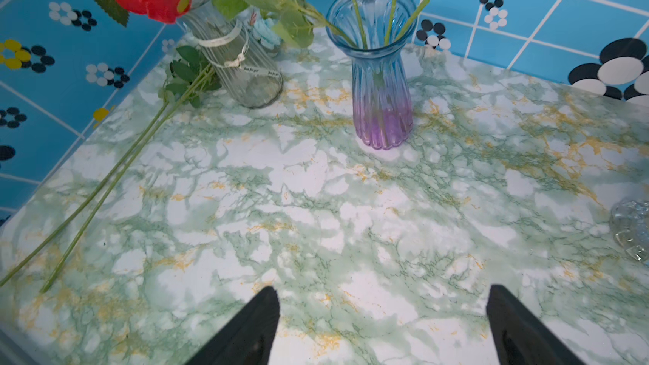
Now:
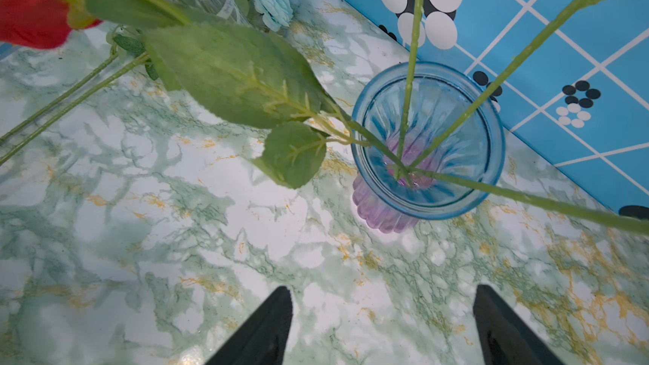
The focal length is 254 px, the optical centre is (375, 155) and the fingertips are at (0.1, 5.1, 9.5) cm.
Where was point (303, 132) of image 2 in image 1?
[298, 18]
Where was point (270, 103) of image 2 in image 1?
[278, 4]
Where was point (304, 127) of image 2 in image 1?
[298, 15]
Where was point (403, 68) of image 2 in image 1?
out of view
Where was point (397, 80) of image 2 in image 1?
[347, 2]
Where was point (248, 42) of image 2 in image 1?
out of view
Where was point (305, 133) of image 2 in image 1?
[300, 19]
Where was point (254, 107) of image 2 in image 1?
[271, 7]
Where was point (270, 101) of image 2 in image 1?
[278, 3]
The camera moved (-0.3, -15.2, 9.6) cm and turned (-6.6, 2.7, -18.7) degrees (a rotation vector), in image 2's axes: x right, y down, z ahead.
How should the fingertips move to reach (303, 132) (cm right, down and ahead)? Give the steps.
Same point in image 1: (298, 18)
Lens distortion: small, but non-square pixels can throw off triangulation
Depth ≈ 11.9 cm
Right of the camera = (x - centre x) * depth / focal length = (303 - 375) * 11.9 / 254 = -3.4 cm
Down from the camera = (y - centre y) * depth / focal length = (132 - 155) * 11.9 / 254 = -1.1 cm
From the fingertips = (right, down, depth) - fingertips = (-3.4, -1.1, 11.9) - (0.1, 5.1, 9.5) = (-3.5, -6.2, 2.4) cm
Would the fingertips close on that exact spot? no
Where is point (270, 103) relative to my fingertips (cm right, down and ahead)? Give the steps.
Same point in image 1: (278, 4)
Lens distortion: small, but non-square pixels can throw off triangulation
Depth ≈ 10.8 cm
Right of the camera = (x - centre x) * depth / focal length = (270 - 375) * 10.8 / 254 = -4.5 cm
Down from the camera = (y - centre y) * depth / focal length = (103 - 155) * 10.8 / 254 = -2.2 cm
From the fingertips = (right, down, depth) - fingertips = (-4.5, -2.2, 10.8) - (0.1, 5.1, 9.5) = (-4.6, -7.3, 1.3) cm
Would the fingertips close on that exact spot? no
